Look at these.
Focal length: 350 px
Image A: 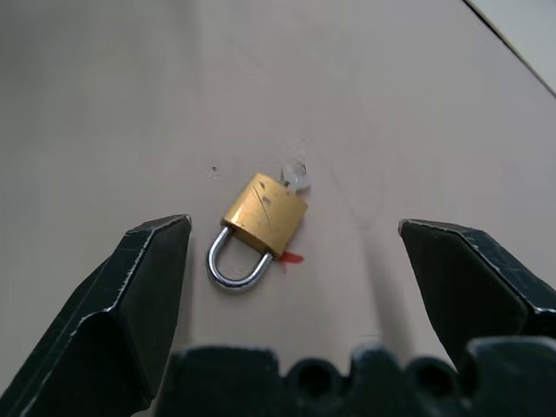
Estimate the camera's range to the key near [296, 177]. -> Around 0.13 m.
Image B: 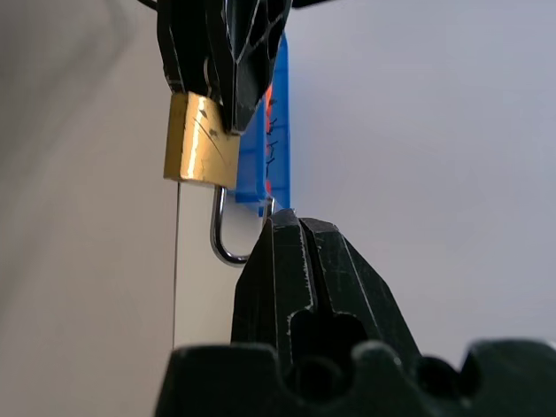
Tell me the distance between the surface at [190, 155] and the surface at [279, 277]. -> Around 0.04 m.
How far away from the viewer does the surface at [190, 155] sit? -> Around 0.09 m.
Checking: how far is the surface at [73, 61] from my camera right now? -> Around 0.20 m.
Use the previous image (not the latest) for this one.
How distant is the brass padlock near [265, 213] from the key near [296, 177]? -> Around 0.03 m.
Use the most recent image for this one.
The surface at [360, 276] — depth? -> Around 0.07 m.
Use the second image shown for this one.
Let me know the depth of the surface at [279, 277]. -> Around 0.06 m.
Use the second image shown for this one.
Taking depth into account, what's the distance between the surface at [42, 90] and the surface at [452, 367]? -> Around 0.21 m.
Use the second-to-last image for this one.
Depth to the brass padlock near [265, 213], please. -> Around 0.11 m.
